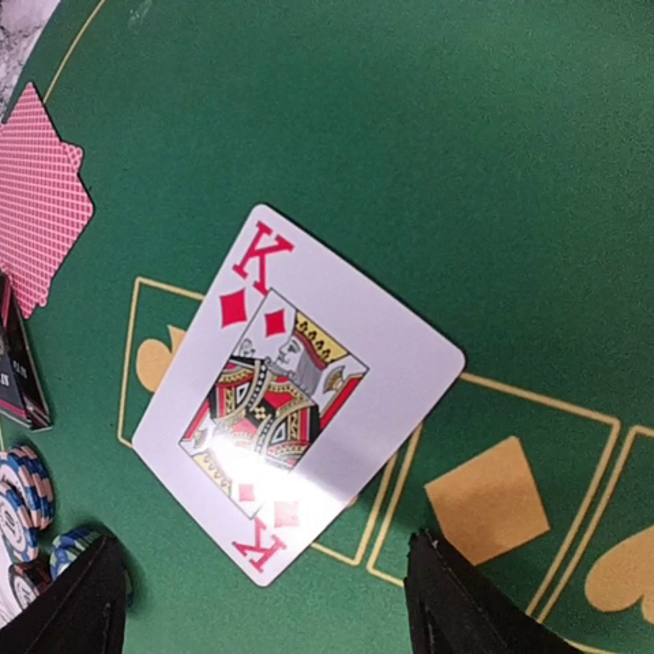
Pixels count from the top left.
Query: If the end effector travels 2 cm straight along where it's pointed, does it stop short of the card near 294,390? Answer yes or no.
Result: yes
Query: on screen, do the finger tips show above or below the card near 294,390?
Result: below
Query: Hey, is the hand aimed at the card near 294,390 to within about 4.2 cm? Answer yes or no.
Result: yes
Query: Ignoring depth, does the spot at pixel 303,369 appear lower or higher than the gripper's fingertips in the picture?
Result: higher
